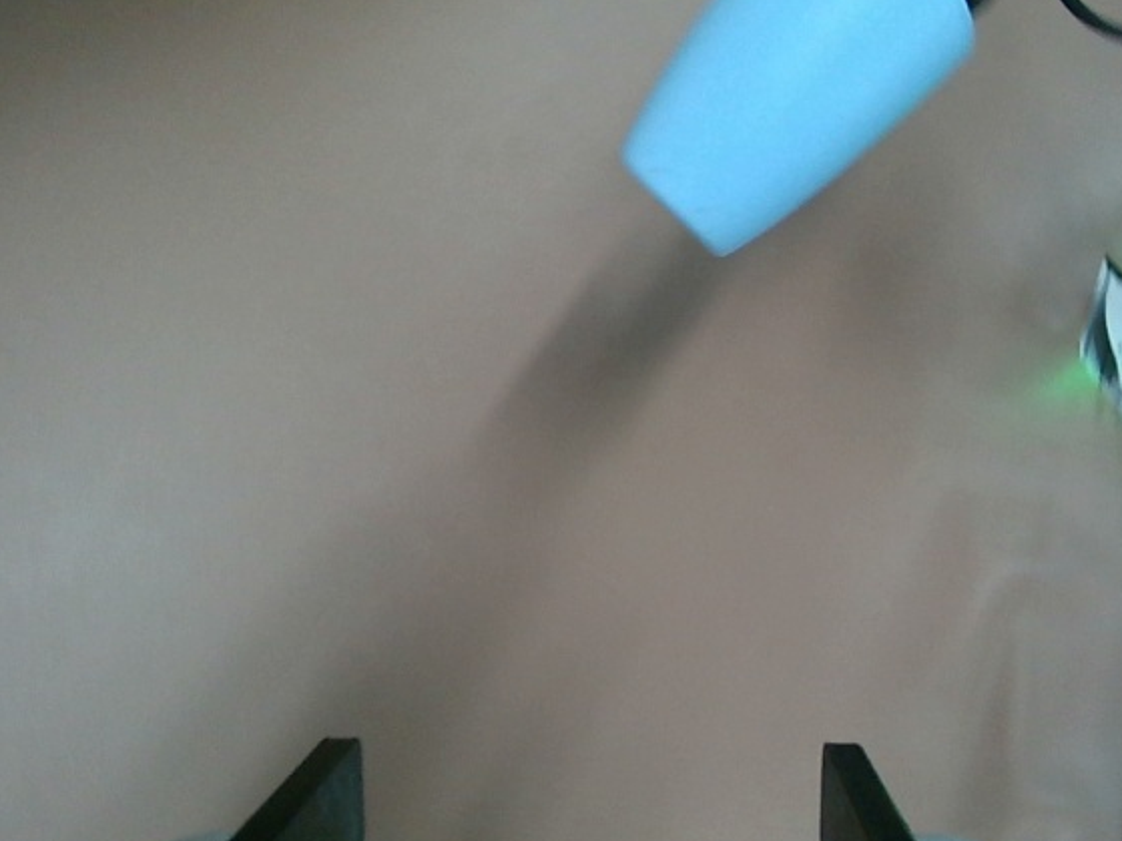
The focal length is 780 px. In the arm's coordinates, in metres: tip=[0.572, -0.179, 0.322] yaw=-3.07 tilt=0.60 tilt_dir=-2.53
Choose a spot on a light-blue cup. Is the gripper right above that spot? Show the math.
Light-blue cup: pixel (801, 67)
Going straight down, the gripper lands at: (339, 679)
Error right in the picture ≈ 0.068 m
Error up in the picture ≈ 0.191 m
Picture right, in the arm's axes = (cos(yaw), sin(yaw)) = (cos(-3.07), sin(-3.07)) = (-0.997, -0.072)
Picture up, in the arm's axes = (-sin(yaw), cos(yaw)) = (0.072, -0.997)
Move = error right · picture right + error up · picture up = 0.068 · (-0.997, -0.072) + 0.191 · (0.072, -0.997) = (-0.054, -0.195) m
Target = tip + move = (0.572, -0.179) + (-0.054, -0.195) = (0.518, -0.374) m
Length of the move = √((-0.054)² + (-0.195)²) = 0.202 m
Lined up (within 0.02 m)? 0.202 ≥ 0.02, so no
